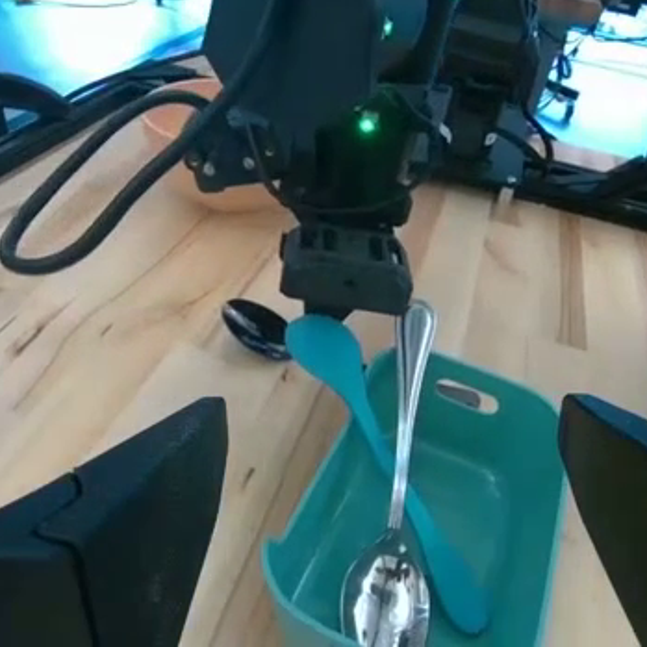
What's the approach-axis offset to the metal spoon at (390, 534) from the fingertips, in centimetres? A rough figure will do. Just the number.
13
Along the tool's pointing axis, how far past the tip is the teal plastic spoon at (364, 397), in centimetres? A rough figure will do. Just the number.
17
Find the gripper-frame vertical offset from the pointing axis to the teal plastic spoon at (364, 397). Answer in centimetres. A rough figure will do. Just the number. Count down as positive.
8
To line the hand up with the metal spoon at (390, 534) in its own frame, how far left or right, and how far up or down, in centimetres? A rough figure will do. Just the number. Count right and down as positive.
(1, 13)
